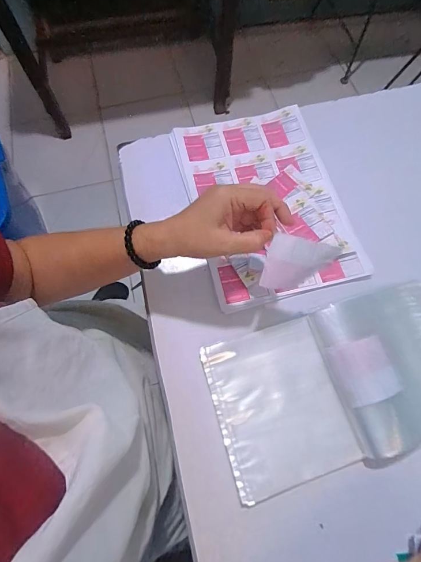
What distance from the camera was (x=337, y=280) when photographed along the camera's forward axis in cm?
45.9

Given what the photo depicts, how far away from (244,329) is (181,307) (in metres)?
0.082

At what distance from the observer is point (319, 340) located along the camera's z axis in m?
0.425

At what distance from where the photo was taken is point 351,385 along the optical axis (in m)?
0.398

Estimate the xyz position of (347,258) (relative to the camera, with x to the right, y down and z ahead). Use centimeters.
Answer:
(18.4, -3.5, 46.1)

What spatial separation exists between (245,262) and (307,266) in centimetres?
11.6

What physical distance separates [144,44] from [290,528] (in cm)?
161.4

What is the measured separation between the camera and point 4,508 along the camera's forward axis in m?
0.235

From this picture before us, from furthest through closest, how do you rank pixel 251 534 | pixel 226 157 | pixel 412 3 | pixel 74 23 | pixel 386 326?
pixel 412 3, pixel 74 23, pixel 226 157, pixel 386 326, pixel 251 534

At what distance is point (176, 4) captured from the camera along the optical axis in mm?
1077

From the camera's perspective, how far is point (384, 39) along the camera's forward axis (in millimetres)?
1505

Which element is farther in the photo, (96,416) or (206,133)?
(206,133)

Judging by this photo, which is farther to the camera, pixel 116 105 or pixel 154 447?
pixel 116 105

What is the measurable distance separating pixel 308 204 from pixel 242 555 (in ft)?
1.327

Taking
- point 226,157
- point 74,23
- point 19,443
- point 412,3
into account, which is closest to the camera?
point 19,443

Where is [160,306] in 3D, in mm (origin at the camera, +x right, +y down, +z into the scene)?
(-65, 29, 435)

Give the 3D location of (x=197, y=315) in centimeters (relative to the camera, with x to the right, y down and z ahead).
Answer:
(-1.7, 4.0, 43.6)

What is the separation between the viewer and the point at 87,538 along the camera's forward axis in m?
0.268

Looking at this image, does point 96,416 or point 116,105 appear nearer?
point 96,416

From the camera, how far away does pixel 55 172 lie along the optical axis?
151.6 cm

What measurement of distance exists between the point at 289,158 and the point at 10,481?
1.598ft

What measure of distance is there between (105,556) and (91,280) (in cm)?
23.4

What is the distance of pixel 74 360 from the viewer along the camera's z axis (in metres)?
0.300
